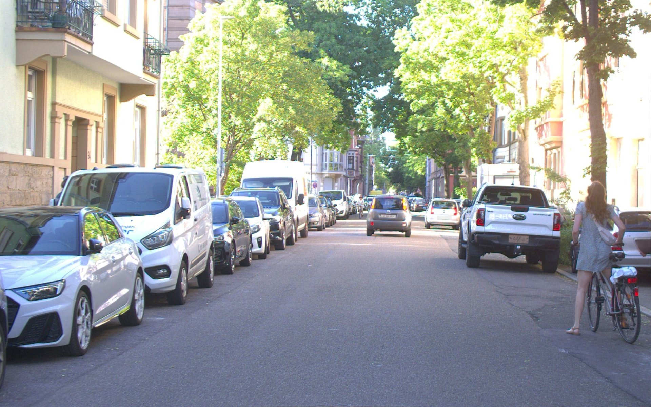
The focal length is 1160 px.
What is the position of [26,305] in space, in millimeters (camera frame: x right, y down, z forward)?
(-2664, 943, 10430)

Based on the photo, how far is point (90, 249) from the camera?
11670 millimetres

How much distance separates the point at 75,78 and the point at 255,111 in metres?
27.8

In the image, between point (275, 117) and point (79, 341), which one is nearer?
point (79, 341)

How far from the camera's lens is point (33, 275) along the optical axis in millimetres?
10688

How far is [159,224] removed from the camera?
15.9 m

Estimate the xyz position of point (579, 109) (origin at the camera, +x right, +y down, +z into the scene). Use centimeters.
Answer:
(1013, -351, 4585)

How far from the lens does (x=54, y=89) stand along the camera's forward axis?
2479cm

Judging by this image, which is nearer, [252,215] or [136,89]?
[252,215]

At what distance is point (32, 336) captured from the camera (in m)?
10.5

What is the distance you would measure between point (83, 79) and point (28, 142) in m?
3.86

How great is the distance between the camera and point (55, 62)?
24681 millimetres

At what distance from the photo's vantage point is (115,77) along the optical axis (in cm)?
2971

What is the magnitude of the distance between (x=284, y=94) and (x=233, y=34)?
691 centimetres

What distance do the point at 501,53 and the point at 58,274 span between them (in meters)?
30.0

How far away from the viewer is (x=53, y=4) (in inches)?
902

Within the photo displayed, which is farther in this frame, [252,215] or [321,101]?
[321,101]

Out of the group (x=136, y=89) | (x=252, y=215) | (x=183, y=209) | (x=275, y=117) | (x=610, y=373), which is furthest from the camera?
(x=275, y=117)

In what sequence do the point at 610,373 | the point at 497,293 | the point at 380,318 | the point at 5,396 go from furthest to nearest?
1. the point at 497,293
2. the point at 380,318
3. the point at 610,373
4. the point at 5,396

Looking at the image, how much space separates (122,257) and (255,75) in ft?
136

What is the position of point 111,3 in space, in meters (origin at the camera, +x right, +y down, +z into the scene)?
(-4.63, -4.24, 25.33)

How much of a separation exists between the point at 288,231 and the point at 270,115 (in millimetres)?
21743

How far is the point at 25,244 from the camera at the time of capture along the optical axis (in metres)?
13.6
